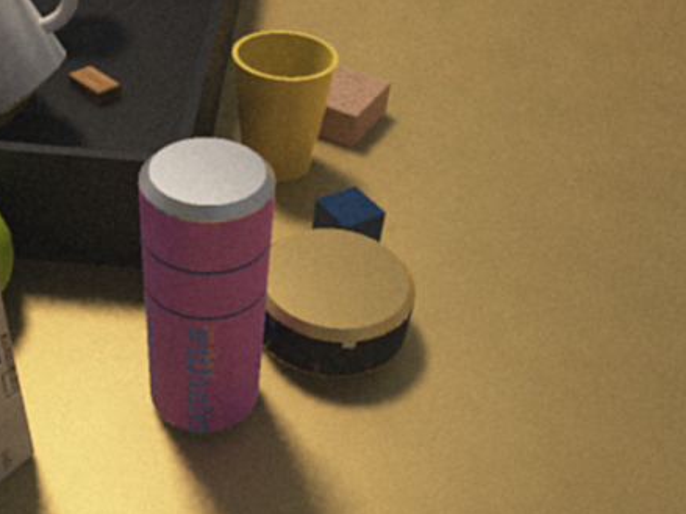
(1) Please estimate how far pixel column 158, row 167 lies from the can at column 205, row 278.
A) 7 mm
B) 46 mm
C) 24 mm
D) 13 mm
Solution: B) 46 mm
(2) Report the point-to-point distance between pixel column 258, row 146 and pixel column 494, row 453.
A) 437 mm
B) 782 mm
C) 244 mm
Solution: C) 244 mm
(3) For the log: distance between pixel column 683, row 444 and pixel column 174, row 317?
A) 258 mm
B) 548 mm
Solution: A) 258 mm
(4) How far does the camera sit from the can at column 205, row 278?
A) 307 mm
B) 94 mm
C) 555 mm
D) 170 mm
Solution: A) 307 mm
